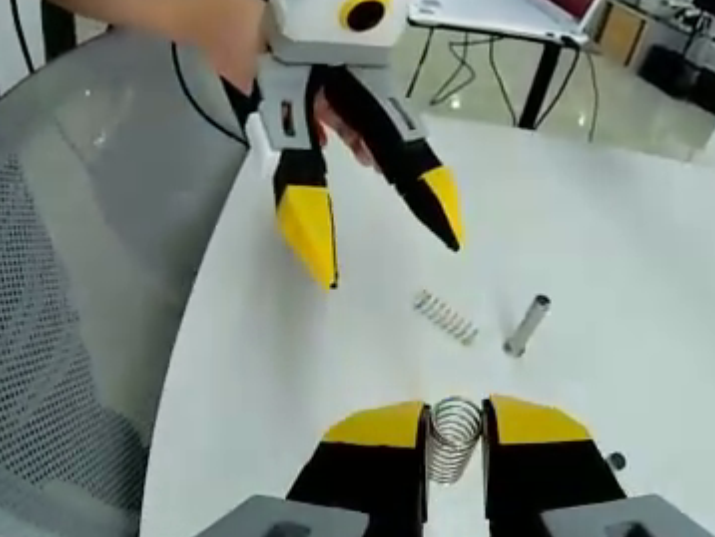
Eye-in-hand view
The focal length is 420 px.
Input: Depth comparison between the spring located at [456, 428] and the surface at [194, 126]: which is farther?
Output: The surface at [194, 126], by depth.
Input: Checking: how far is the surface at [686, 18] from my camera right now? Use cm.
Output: That's 312.7 cm.
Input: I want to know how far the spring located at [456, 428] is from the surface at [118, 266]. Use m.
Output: About 0.270 m, straight-line.
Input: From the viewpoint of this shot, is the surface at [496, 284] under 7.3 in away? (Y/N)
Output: N
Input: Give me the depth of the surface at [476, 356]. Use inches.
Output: I'd say 11.4 in.
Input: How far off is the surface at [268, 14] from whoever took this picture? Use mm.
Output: Approximately 211 mm.
